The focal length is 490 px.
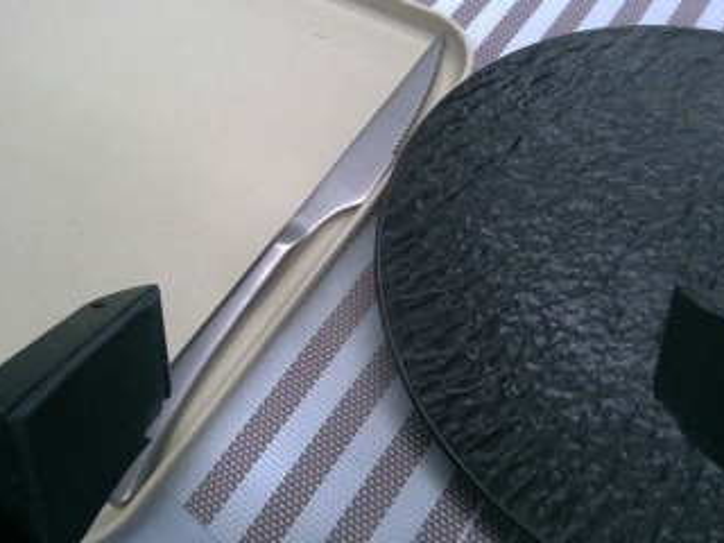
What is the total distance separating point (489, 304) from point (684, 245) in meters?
0.075

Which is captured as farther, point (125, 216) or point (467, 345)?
point (125, 216)

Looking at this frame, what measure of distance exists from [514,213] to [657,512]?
10.4 cm

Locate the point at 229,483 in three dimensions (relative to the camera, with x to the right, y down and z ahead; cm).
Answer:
(-4.5, 7.2, 16.7)

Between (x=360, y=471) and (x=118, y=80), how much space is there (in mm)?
220

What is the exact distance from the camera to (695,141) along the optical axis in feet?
0.617

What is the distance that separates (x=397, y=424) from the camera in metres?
0.170

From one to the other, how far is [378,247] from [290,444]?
2.95 inches

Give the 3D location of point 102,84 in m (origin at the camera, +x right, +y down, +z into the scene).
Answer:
(-0.131, -0.094, 0.247)

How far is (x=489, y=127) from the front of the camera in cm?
19.4

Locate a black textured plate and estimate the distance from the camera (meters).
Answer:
(589, 227), 0.180 meters

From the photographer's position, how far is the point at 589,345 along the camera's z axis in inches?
6.42

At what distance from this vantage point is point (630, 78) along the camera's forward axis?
19.9 cm

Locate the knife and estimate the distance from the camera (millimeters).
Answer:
(338, 191), 209 millimeters

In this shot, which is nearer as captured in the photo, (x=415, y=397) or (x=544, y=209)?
(x=415, y=397)

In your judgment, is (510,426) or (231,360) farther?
(231,360)

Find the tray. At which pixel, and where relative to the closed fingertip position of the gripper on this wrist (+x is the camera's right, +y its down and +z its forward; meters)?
(114, 148), offset (-0.125, -0.064, 0.117)

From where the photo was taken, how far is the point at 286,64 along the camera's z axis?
24.1cm

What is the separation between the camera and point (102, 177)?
22.4cm

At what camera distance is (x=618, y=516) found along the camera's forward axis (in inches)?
5.46
